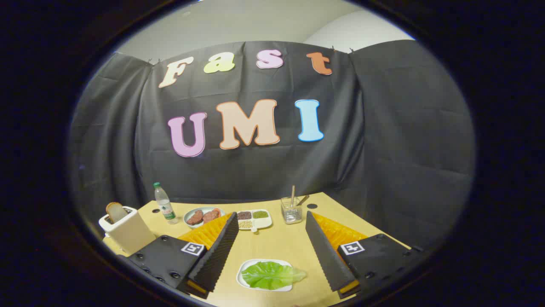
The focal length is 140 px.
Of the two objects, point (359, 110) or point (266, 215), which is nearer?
point (266, 215)

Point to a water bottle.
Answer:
[164, 205]

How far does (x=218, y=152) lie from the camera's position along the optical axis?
0.829 meters

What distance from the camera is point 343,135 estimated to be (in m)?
0.869

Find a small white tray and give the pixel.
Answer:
(245,283)

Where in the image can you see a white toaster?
[127,230]

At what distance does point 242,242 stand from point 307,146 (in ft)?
2.380

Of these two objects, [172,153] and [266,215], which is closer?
[266,215]

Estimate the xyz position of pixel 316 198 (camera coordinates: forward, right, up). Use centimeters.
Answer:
(80.7, 25.1, -28.2)

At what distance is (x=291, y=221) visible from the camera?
1.738ft

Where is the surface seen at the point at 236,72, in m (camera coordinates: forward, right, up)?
(0.757, -0.270, 0.678)

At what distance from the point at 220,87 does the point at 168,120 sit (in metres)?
0.458

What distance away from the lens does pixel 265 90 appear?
0.805m

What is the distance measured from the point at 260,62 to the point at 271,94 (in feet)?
1.091

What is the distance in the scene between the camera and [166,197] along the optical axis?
0.450m

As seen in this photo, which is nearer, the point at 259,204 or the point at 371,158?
the point at 259,204

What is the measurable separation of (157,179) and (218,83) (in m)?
0.908

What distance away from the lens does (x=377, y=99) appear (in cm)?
75.1

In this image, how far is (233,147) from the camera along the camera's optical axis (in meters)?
0.831

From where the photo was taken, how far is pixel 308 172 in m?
0.889
